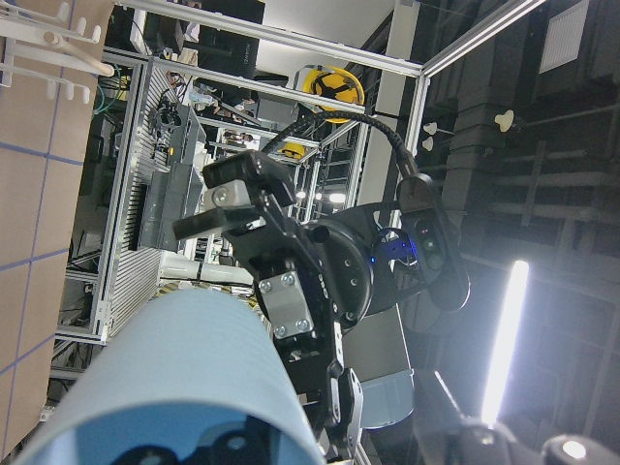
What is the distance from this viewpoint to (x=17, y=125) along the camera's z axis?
866mm

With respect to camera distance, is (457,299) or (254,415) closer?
(254,415)

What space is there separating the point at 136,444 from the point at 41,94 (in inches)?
40.55

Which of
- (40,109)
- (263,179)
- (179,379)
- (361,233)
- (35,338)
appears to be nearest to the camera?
(179,379)

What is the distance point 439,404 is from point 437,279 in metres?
0.153

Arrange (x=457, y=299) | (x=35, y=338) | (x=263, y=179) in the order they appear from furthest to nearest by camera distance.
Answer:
(x=35, y=338) > (x=457, y=299) > (x=263, y=179)

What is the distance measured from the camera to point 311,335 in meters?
0.214

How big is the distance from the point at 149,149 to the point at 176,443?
2.088 meters

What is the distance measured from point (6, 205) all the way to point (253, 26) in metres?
0.843

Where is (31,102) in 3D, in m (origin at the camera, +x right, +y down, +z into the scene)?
(-0.570, -0.261, 0.900)

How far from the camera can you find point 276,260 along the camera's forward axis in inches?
8.75

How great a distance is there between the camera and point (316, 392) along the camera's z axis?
21.0 cm

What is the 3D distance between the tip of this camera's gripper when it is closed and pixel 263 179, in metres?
0.103

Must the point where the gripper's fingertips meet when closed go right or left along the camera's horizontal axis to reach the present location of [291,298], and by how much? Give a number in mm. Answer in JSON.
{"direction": "left", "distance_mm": 23}

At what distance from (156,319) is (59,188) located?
116.1 centimetres

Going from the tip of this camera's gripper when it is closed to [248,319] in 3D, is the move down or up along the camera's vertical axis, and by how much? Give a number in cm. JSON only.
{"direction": "up", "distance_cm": 2.8}

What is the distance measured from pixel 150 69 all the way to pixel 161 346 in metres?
1.935

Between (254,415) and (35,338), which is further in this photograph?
(35,338)

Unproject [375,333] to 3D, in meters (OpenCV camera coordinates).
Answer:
(0.053, 0.089, 0.390)

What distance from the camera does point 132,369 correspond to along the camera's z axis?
0.106m

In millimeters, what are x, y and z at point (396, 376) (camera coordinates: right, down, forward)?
(71, 125, 388)

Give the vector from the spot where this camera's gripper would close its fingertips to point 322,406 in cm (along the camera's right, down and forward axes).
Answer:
(-0.8, 2.4, 5.2)

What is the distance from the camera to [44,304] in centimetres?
116.8

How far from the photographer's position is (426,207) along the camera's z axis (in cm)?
28.5

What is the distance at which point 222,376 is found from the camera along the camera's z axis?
108 mm

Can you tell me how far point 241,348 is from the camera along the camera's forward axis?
4.97 inches

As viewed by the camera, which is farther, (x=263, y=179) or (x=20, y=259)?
(x=20, y=259)
